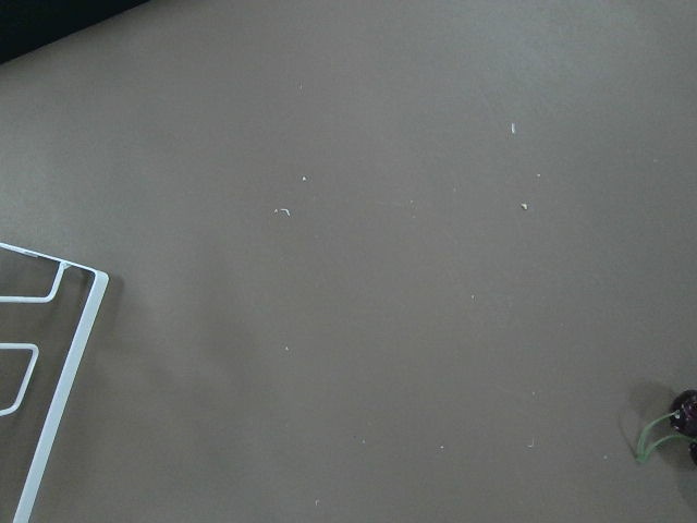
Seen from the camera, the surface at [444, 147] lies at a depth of 35 cm.
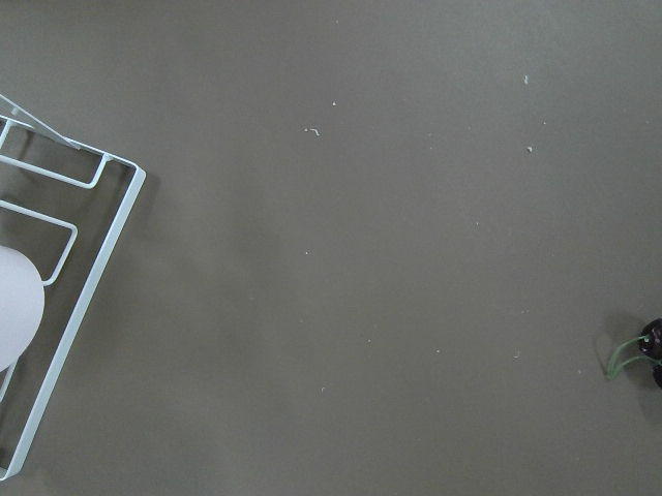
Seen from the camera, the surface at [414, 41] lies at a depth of 37 cm.
